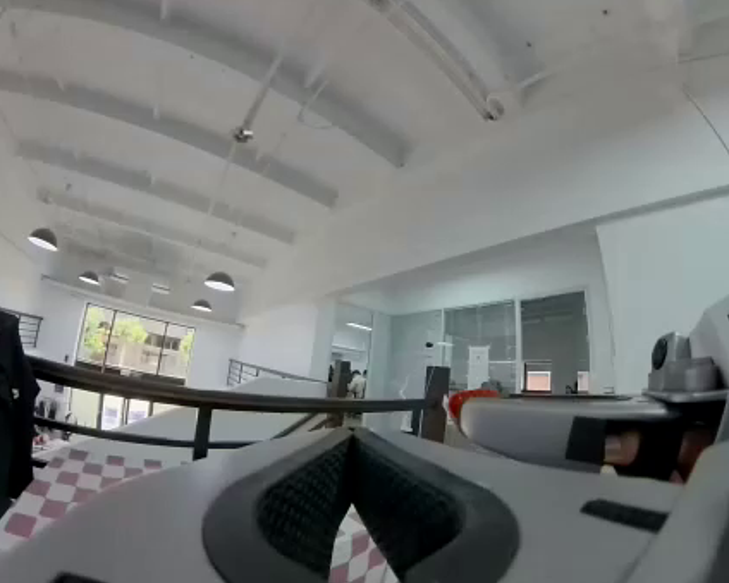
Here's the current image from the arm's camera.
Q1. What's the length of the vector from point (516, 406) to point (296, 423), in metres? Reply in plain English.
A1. ~2.87 m

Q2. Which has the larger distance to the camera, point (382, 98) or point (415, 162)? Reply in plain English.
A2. Farther: point (415, 162)

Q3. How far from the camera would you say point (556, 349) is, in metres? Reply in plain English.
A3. Roughly 3.08 m.

